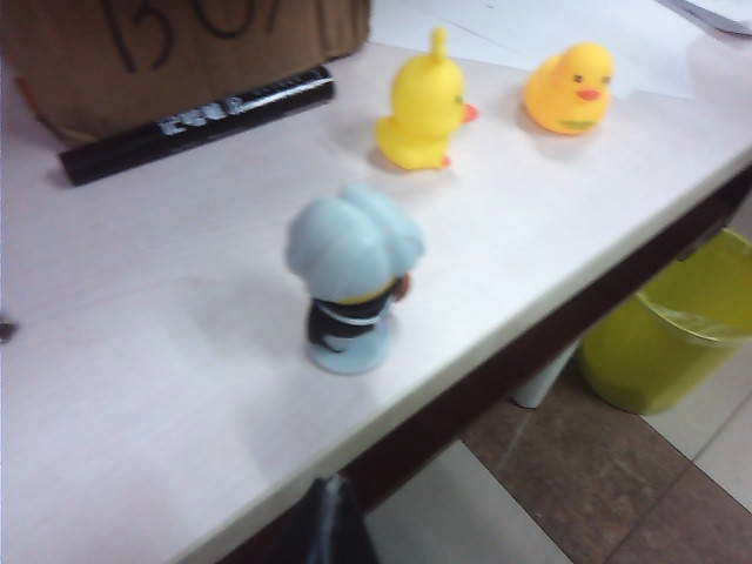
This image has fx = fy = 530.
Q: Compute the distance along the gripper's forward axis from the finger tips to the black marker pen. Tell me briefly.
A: Still 202 mm.
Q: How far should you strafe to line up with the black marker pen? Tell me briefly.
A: I'd say 76 mm to the left.
